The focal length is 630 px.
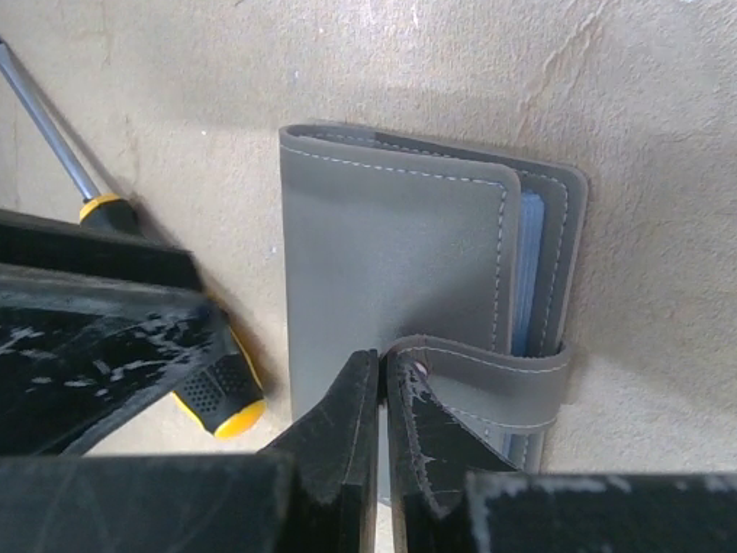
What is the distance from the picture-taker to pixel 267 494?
1.31 inches

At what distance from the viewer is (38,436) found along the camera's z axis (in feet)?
0.37

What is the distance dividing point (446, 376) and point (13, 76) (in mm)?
223

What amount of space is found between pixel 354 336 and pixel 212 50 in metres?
0.10

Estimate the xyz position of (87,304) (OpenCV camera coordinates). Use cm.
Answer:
(-4.7, 0.5, 10.7)

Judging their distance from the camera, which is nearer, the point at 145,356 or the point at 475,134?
the point at 145,356

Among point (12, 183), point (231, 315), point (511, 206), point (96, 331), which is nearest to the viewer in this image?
point (96, 331)

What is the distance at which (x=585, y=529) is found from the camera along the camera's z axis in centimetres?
3.1

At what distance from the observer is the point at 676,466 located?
14.9cm

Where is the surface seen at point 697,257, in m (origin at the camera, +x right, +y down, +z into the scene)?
(0.070, -0.004, 0.131)

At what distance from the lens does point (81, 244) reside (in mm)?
123

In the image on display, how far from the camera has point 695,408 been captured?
0.14 meters

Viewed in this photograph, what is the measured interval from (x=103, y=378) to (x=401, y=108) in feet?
0.32

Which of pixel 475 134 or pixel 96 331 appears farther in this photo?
pixel 475 134

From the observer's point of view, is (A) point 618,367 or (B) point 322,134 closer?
(A) point 618,367

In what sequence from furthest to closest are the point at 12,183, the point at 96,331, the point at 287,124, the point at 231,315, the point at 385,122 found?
1. the point at 12,183
2. the point at 231,315
3. the point at 287,124
4. the point at 385,122
5. the point at 96,331

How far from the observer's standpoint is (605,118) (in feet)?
0.44

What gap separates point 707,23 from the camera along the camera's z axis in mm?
116

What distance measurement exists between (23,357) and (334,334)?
0.08 metres

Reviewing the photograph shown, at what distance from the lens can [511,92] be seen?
0.14 metres

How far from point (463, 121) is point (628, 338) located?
6.5 cm

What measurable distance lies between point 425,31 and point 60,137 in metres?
0.18

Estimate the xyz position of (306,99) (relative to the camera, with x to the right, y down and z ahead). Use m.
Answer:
(-0.018, -0.051, 0.181)
